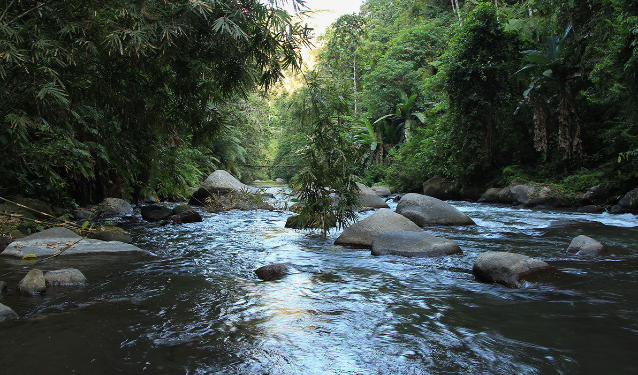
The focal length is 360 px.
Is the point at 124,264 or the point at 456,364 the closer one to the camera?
the point at 456,364

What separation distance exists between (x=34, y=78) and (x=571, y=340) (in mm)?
5454

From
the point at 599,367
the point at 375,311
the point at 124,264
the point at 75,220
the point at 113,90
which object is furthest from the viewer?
the point at 75,220

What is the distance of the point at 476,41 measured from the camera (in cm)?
1289

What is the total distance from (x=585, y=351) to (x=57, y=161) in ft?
23.8

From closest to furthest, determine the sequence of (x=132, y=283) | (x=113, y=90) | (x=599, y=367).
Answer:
1. (x=599, y=367)
2. (x=132, y=283)
3. (x=113, y=90)

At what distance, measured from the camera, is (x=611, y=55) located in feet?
27.0

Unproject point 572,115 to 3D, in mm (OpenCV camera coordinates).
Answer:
(7518, -2139, 10695)

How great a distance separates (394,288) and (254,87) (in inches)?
139

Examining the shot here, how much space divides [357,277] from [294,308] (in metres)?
1.15

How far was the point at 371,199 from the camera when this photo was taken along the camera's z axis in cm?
1173

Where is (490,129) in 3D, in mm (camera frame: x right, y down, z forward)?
(6179, -2088, 12977)

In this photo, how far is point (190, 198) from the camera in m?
13.7

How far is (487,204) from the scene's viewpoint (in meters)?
11.8

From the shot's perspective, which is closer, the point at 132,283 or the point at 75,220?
the point at 132,283

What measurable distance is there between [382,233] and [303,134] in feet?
8.45

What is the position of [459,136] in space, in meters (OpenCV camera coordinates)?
(5.30, -1.93, 13.53)

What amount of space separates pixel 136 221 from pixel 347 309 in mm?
6997

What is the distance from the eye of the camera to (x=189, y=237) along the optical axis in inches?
259

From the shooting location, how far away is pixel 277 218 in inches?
378

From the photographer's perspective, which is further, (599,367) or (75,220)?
(75,220)

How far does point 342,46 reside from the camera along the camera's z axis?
20156 mm

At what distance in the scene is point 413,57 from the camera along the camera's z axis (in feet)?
79.6
